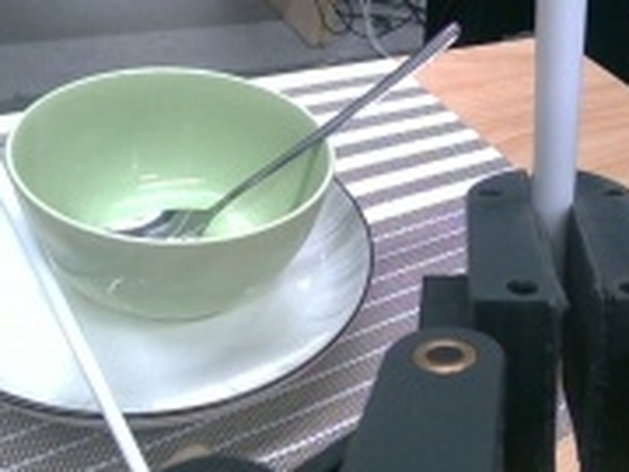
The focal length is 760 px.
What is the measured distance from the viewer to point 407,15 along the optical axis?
1.932m

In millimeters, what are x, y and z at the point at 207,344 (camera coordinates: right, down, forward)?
(-41, 43, 324)

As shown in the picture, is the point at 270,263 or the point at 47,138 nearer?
the point at 270,263

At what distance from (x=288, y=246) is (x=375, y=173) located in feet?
0.484

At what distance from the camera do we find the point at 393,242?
394mm

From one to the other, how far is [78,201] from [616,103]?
384mm

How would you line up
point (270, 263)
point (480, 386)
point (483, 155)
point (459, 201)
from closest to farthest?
1. point (480, 386)
2. point (270, 263)
3. point (459, 201)
4. point (483, 155)

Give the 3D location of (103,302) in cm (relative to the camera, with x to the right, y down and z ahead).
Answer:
(-7.8, 2.5, 31.4)

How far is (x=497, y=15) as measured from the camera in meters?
1.472

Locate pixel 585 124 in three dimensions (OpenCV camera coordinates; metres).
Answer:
(0.190, -0.078, 0.507)

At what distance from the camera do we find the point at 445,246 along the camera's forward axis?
39.5 centimetres

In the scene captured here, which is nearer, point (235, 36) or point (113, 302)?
point (113, 302)

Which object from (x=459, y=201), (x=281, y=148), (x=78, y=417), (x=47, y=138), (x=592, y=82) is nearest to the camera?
(x=78, y=417)

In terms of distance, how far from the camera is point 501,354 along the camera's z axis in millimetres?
70

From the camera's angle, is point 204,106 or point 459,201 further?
point 459,201

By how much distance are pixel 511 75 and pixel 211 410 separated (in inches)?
14.82

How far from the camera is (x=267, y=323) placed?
33.5 centimetres

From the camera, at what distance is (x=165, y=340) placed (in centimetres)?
32.3

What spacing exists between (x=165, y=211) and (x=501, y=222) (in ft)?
0.867

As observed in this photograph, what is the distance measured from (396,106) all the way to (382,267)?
0.511 ft

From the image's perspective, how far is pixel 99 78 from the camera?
0.342m

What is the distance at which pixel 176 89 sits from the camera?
14.09 inches

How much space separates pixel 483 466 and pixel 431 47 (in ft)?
0.929
